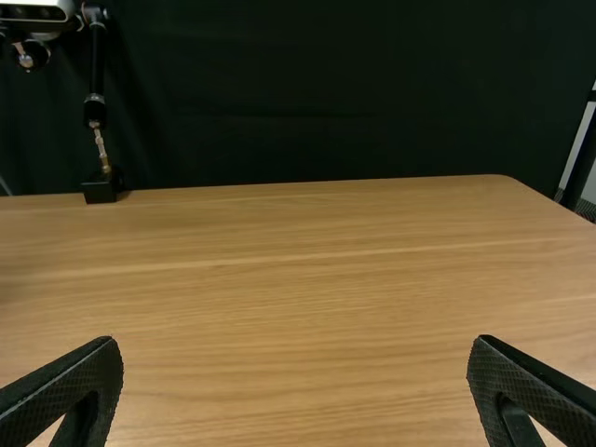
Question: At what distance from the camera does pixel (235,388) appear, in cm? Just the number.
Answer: 27.3

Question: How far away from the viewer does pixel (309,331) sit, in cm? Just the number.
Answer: 32.6

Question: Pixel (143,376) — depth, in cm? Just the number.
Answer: 28.3

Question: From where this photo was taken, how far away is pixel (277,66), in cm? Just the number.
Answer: 64.4

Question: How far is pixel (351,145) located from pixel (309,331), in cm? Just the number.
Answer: 48.0

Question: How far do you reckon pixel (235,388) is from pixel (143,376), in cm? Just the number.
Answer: 7.4

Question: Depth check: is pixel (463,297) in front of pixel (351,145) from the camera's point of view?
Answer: yes

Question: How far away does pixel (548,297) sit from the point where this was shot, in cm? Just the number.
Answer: 36.5

